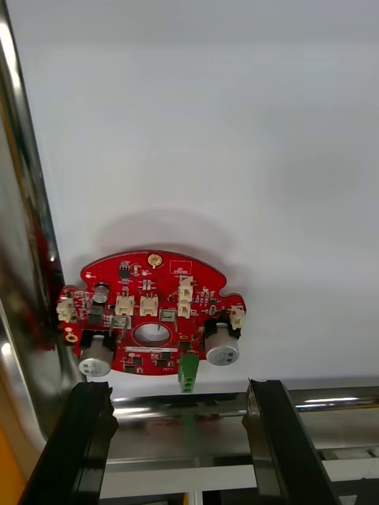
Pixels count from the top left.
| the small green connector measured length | 1 in |
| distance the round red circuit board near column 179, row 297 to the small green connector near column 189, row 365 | 2 in |
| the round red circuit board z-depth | 6 in |
